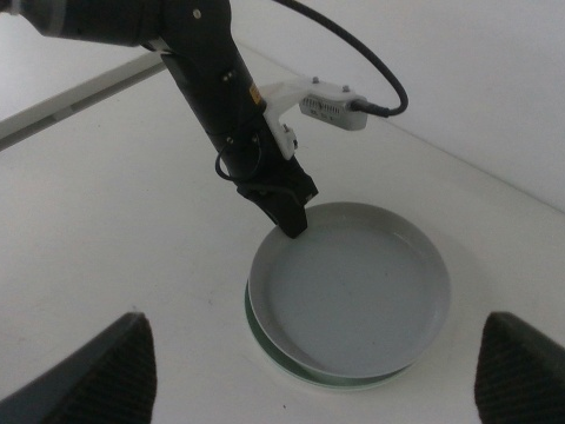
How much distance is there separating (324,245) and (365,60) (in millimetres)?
278

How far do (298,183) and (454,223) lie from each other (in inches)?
8.91

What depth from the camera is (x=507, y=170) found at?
2.085 feet

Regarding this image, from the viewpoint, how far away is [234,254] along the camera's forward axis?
58.0cm

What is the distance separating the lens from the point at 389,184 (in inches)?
25.62

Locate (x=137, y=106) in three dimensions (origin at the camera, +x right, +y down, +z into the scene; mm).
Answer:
(-207, -150, 765)

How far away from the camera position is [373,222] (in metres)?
0.587

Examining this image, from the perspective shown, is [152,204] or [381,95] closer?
[152,204]

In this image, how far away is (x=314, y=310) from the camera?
1.726 feet

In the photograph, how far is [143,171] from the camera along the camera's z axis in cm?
67.3

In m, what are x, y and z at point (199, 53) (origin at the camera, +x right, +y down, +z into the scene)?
(-0.059, -0.112, 0.380)

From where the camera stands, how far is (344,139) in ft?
2.326

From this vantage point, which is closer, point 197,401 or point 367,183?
point 197,401

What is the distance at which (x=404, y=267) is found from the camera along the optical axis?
559mm

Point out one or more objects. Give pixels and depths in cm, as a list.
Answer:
- grey-blue bowl (354, 289): 54.2 cm

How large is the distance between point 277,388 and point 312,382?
32mm

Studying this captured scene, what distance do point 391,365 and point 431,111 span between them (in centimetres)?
33.9

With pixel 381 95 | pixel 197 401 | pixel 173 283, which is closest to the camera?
pixel 197 401
